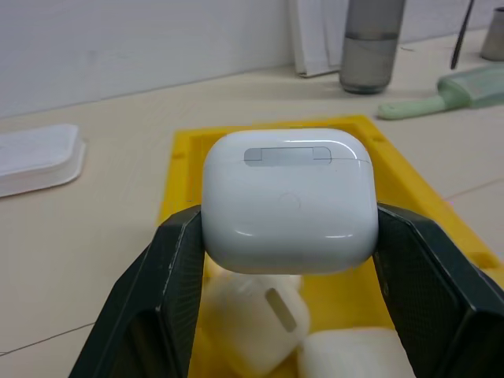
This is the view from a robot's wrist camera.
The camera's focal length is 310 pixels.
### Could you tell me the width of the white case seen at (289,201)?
50 millimetres

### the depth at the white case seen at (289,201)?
86 millimetres

